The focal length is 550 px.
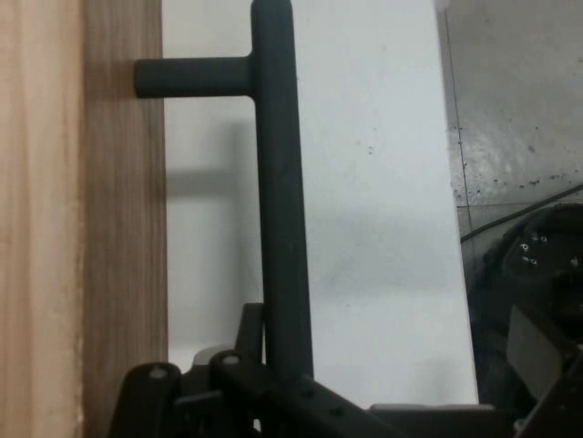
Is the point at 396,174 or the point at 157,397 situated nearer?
the point at 157,397

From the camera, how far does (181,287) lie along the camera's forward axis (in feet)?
0.814

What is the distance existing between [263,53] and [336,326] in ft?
0.434

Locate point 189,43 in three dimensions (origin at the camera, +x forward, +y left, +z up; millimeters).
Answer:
(269, 50, 85)

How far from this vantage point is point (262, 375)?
4.67 inches

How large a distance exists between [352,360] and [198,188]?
106 mm

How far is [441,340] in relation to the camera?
24.8 cm

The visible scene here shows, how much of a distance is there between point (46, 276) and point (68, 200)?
0.015 meters

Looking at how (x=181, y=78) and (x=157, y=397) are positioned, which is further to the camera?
(x=181, y=78)

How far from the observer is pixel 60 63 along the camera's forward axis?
0.359 feet

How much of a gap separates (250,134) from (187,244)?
60 mm

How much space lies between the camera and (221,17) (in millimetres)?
272

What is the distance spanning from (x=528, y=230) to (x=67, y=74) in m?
0.652

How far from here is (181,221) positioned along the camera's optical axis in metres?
0.254

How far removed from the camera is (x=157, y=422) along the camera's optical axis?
101 mm

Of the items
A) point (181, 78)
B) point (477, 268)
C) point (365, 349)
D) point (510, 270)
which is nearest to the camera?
point (181, 78)

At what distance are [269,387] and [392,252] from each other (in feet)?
0.497

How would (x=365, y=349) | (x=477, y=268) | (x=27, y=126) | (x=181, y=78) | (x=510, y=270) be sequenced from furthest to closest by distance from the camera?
(x=477, y=268) > (x=510, y=270) > (x=365, y=349) > (x=181, y=78) > (x=27, y=126)

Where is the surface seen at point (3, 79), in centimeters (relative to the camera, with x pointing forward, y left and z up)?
(10.8, 5.6, 2.7)

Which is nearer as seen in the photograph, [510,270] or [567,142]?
[510,270]

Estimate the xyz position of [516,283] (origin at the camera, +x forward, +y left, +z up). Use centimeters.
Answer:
(67.5, -27.3, -7.9)

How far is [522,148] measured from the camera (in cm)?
87.6

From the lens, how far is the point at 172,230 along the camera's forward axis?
0.253 m
